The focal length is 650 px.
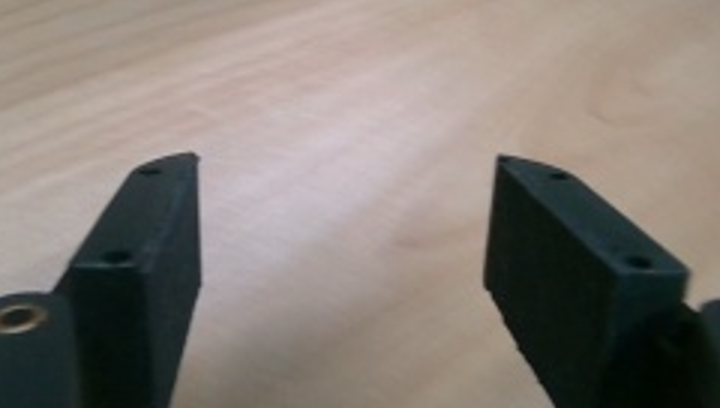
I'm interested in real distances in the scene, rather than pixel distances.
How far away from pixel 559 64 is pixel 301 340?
0.385 feet

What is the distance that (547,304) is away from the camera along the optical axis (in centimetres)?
8.6

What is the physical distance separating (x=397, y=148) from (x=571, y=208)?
0.08 metres

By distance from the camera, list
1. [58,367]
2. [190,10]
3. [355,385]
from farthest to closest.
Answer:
[190,10] → [355,385] → [58,367]

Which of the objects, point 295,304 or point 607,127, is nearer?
point 295,304

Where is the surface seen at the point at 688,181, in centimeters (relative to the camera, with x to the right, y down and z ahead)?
(8.6, -0.6, 18.3)

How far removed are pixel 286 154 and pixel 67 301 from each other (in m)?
0.09

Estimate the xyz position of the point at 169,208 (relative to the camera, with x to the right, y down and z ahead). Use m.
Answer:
(-0.024, 0.001, 0.080)

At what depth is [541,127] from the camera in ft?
0.59

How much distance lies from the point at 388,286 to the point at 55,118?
8.4cm

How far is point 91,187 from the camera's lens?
0.440 ft

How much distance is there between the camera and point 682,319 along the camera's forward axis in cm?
7.3

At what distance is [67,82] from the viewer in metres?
0.15

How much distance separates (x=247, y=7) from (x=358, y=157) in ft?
0.18

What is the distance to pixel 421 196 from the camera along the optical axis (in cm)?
15.6

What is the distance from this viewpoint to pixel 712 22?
228 mm

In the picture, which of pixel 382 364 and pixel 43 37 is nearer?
pixel 382 364

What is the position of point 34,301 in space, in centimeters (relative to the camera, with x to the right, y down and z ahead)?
(-3.4, 1.0, 6.4)

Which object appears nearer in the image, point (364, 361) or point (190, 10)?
point (364, 361)

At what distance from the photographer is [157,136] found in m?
0.15

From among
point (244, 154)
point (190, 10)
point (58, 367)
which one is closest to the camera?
point (58, 367)

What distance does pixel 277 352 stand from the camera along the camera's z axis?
0.13 m

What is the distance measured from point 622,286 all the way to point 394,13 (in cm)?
13.5
